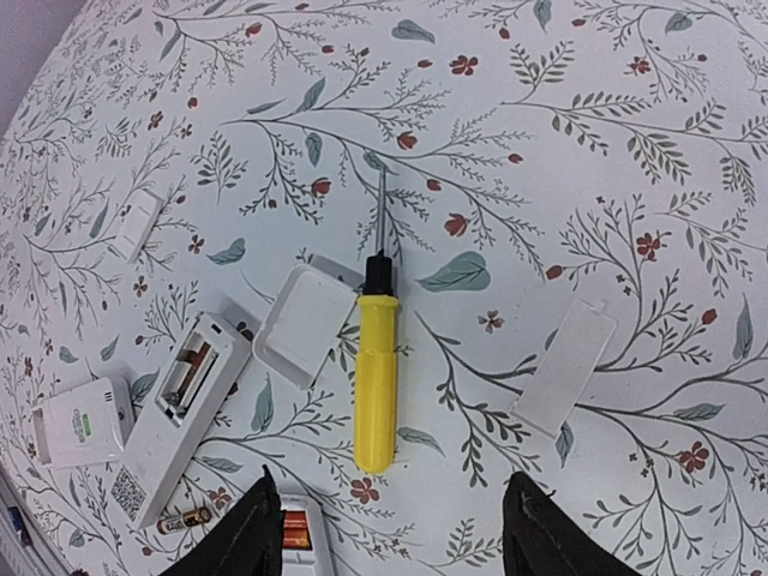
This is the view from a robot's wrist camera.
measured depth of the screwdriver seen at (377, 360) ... 7.0 inches
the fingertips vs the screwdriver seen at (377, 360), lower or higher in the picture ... Lower
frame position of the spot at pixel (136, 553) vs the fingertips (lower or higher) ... Lower
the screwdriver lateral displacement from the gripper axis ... Left: 0.2 inches
